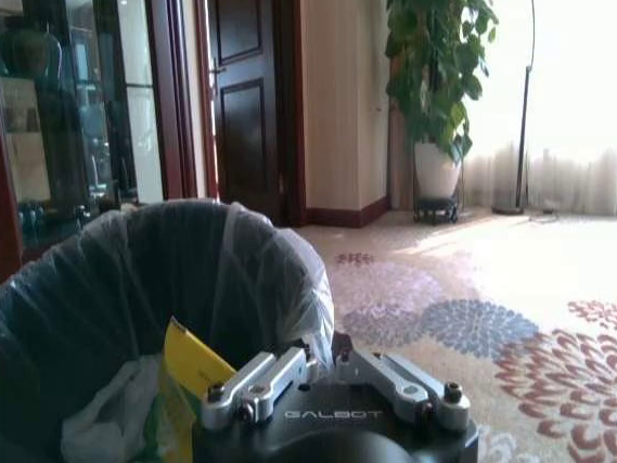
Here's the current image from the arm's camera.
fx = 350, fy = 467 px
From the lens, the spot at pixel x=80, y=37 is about three feet away.
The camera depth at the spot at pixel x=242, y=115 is nine feet.
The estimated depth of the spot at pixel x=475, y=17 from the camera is eight feet.
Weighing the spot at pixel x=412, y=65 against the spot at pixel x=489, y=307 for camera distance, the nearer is the spot at pixel x=489, y=307.
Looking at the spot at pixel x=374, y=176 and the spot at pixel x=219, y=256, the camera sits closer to the spot at pixel x=219, y=256.
